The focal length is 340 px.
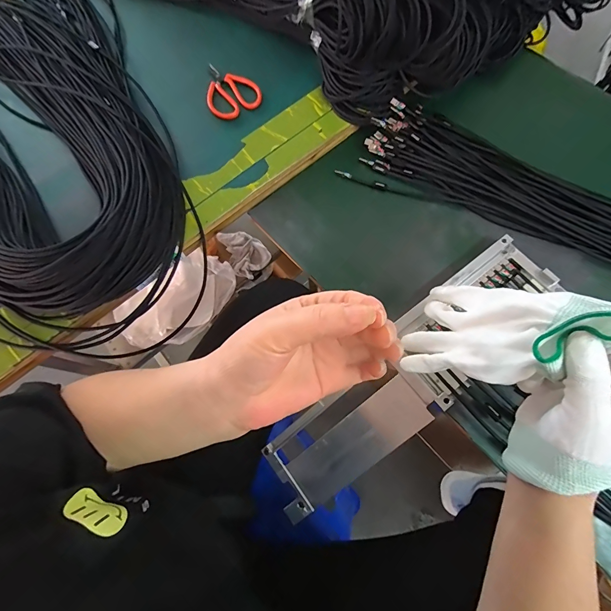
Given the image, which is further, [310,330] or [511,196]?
[511,196]

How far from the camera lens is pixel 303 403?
0.234 metres

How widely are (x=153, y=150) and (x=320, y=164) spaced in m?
0.223

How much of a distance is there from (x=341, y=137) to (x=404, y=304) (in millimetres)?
253

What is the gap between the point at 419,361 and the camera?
302mm

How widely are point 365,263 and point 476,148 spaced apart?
234 mm

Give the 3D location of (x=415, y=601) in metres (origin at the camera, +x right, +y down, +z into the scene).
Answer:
(0.116, 0.314, 0.357)

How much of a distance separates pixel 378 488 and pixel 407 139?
3.199ft

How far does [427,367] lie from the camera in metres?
0.300

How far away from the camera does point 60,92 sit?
475 mm

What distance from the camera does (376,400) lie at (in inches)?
14.33

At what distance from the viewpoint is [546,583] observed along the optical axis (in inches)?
9.15

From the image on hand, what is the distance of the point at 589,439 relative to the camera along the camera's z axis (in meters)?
0.215

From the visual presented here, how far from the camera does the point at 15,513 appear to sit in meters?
0.180

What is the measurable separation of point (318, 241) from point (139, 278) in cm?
21.7

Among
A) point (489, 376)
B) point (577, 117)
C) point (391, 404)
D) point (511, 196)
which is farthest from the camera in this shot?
point (577, 117)

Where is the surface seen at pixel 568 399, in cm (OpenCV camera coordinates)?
(17.5, 6.3, 22.4)

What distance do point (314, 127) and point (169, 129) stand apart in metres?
0.211

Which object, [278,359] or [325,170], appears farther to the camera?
[325,170]

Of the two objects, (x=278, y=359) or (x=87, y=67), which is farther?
(x=87, y=67)

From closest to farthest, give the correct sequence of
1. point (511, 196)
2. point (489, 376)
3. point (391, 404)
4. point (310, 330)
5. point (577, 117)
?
point (310, 330)
point (489, 376)
point (391, 404)
point (511, 196)
point (577, 117)

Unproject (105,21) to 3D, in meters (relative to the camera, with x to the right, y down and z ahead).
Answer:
(-0.337, -0.479, 0.567)

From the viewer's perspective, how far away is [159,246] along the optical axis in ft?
1.309
